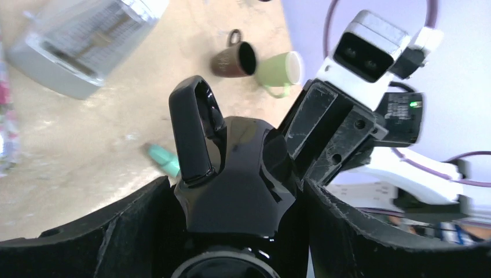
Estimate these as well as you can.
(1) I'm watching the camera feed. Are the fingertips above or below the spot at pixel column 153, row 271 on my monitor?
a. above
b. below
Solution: a.
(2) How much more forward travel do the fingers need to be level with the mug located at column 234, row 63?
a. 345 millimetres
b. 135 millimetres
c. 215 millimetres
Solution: a.
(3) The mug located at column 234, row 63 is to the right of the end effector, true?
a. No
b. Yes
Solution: a.
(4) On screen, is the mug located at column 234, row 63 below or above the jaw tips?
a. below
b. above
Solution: b.
